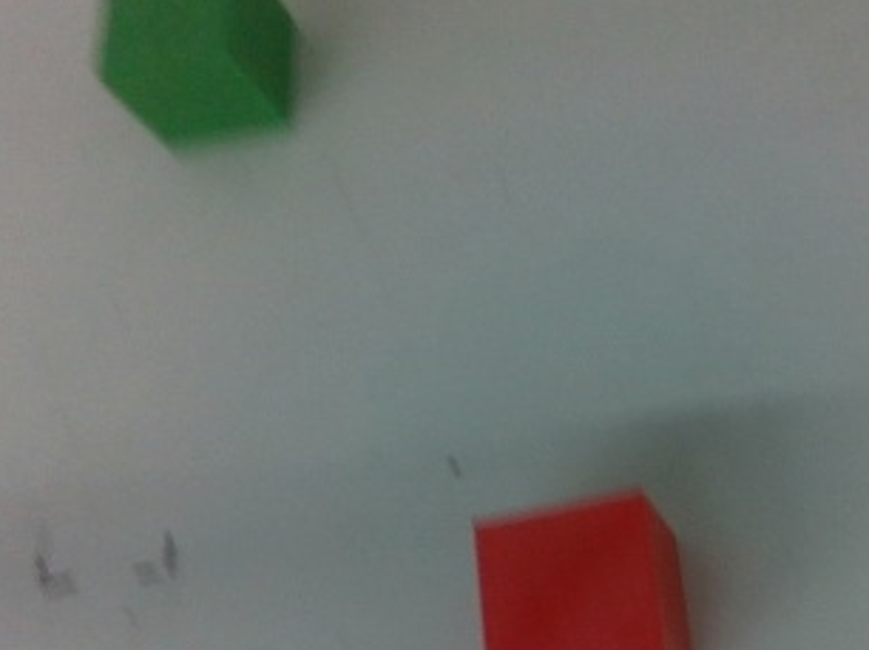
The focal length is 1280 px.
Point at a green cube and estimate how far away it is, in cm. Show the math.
Location: (197, 46)
Opposite edges: (100, 65), (291, 65)
Apparent size = 291 - 100 = 191 px
True size ≈ 6.7 cm
Distance from the camera = focal length × true size / apparent size = 1280 × 6.7 / 191 = 44.9 cm
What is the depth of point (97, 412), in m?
0.474
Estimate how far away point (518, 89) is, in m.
0.470
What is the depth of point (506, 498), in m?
0.418
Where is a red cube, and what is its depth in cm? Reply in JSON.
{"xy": [583, 606], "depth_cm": 34.2}
